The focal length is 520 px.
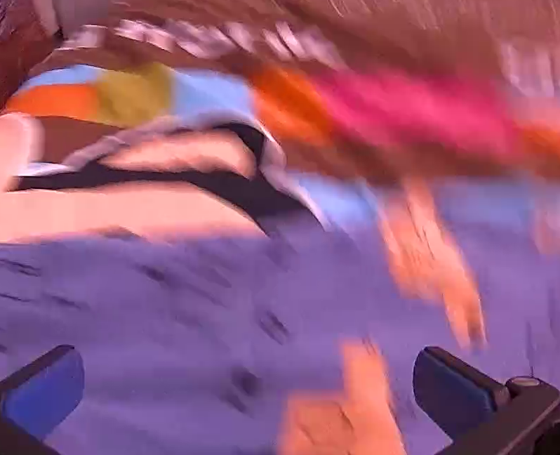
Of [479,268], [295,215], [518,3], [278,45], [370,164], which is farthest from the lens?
[518,3]

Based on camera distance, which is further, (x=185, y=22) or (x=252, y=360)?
(x=185, y=22)

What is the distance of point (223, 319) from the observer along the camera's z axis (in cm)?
21.4

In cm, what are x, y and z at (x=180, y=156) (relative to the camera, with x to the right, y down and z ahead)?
(-6.4, -4.6, 33.0)

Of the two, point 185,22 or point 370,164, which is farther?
point 185,22

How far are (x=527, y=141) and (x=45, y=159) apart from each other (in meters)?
0.346

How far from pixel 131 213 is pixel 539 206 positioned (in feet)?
0.794

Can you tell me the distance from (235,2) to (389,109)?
309 mm

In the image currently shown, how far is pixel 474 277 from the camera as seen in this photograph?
24.1 centimetres

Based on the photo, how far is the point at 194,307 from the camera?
0.216m

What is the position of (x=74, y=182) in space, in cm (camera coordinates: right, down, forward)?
(-12.3, -2.7, 29.6)

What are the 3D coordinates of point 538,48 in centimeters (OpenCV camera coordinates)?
(30.1, -20.4, 52.2)

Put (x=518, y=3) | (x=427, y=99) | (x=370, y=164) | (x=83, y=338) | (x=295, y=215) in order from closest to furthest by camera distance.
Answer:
1. (x=83, y=338)
2. (x=295, y=215)
3. (x=370, y=164)
4. (x=427, y=99)
5. (x=518, y=3)

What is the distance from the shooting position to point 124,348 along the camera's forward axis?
19.5 cm

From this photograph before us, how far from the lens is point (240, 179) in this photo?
31.2 cm

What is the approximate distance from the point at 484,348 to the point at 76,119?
319mm

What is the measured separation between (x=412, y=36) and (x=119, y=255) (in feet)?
1.437

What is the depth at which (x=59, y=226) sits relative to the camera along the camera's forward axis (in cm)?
26.1

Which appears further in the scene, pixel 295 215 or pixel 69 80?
pixel 69 80

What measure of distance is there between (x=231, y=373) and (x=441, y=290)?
4.15 inches

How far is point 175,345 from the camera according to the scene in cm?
20.2

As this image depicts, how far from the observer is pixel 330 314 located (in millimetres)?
221

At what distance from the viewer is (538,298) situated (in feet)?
0.751
